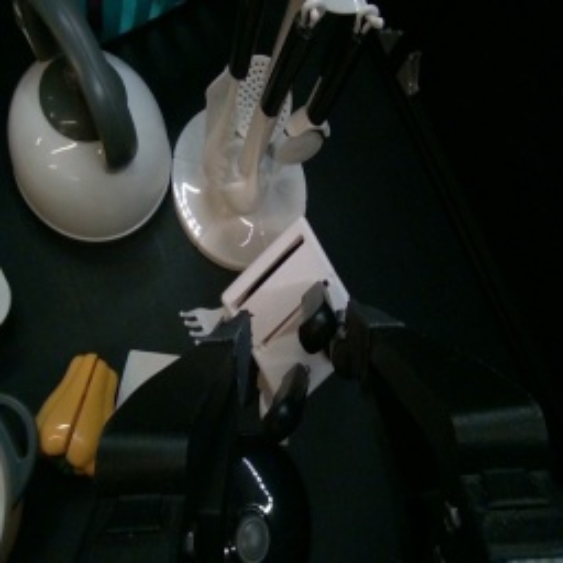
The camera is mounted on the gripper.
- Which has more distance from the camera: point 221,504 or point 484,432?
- Point 221,504
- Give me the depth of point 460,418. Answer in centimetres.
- About 7 centimetres
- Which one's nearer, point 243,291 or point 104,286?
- Point 243,291
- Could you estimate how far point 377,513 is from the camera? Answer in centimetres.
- About 30 centimetres
